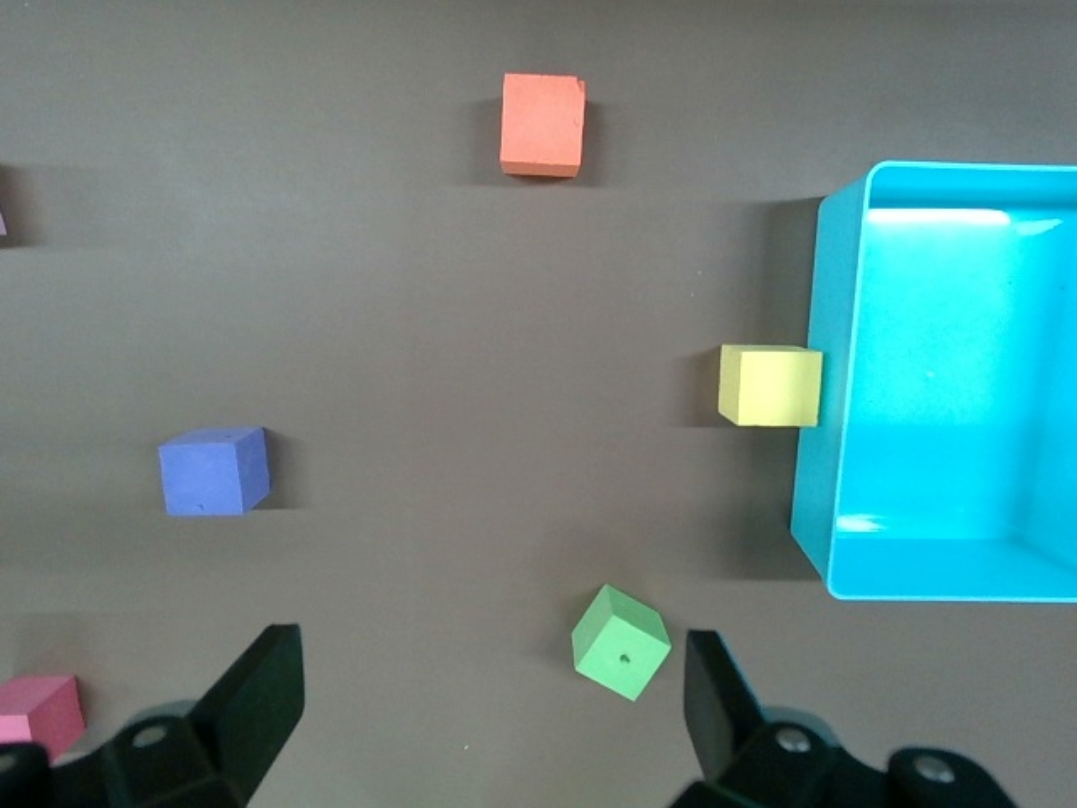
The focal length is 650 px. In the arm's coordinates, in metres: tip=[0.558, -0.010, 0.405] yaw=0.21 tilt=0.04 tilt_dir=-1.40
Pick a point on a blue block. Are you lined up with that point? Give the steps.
Blue block: pixel (214, 470)
Where the gripper would land: (526, 404)
Gap right in the picture ≈ -0.248 m
Gap up in the picture ≈ -0.041 m
Picture right, in the arm's axes = (cos(yaw), sin(yaw)) = (cos(0.21), sin(0.21)) = (0.978, 0.208)
Picture up, in the arm's axes = (-sin(yaw), cos(yaw)) = (-0.208, 0.978)
Move = gap right × picture right + gap up × picture up = -0.248 × (0.978, 0.208) + (-0.041) × (-0.208, 0.978) = (-0.234, -0.092) m
Goal = tip + move = (0.558, -0.010) + (-0.234, -0.092) = (0.324, -0.102) m
Distance to move = √((-0.234)² + (-0.092)²) = 0.251 m
Lined up (within 0.02 m)? 0.251 ≥ 0.02, so no
